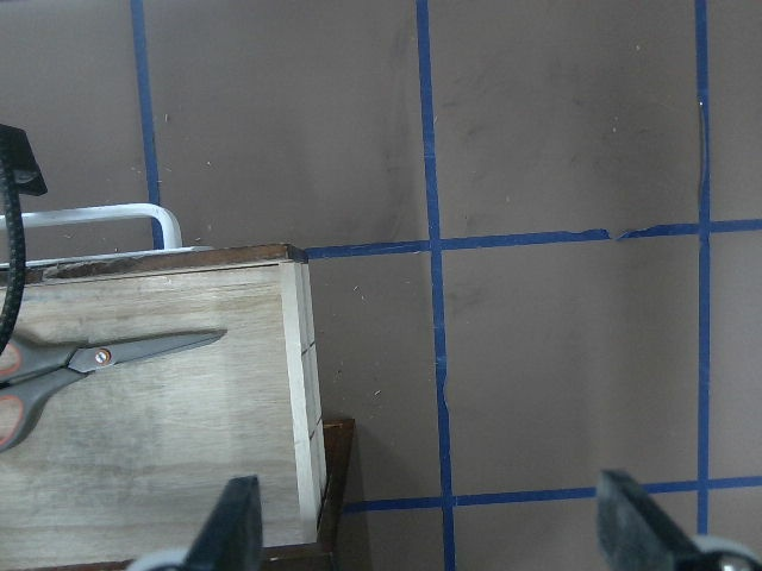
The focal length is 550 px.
1. depth of the scissors at column 36, row 371
Depth: 36.9 centimetres.
2. depth of the handle at column 22, row 401
Depth: 36.9 centimetres.
3. How far do the fingertips need to slide left or right to match up with the handle at column 22, row 401?
That's 25.6 centimetres left.
4. How far does the scissors at column 36, row 371 sit to either side of the jaws?
24.6 centimetres left.
